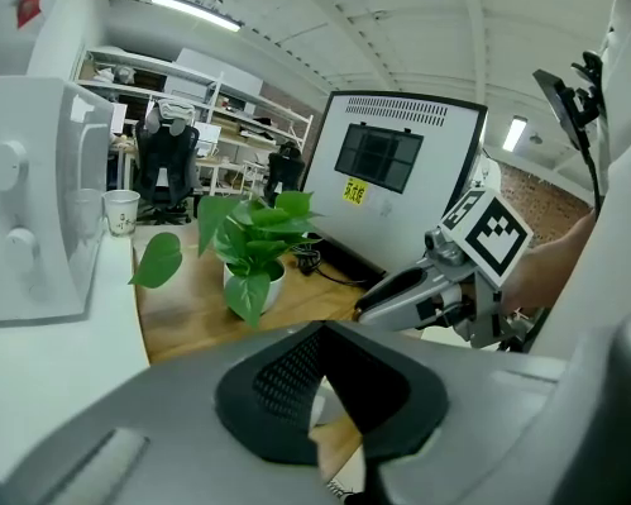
So is the surface at (248, 106) further from the camera than 120 cm, would you say? Format: JSON
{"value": true}

What is the range offset of the surface at (385, 66) behind the surface at (449, 147)? (in cm) Format: JSON
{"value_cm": 175.8}

What's the extra depth of the surface at (440, 181) beyond the surface at (326, 325)? (in cm) Format: JSON
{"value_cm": 21.9}

Is the surface at (434, 82) nearer to the camera than the surface at (386, 241), or the other way round? Format: JSON
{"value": "surface at (386, 241)"}

The surface at (386, 241) to the surface at (248, 106), how far? (in cm) Format: JSON
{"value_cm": 394.6}

Find the real distance, not the image one, between the surface at (449, 147) and the surface at (434, 82). (in cm) Format: JSON
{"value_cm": 329.9}

Any idea how far the surface at (326, 325) is from the surface at (385, 66)? (in cm) Format: JSON
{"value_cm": 364.5}

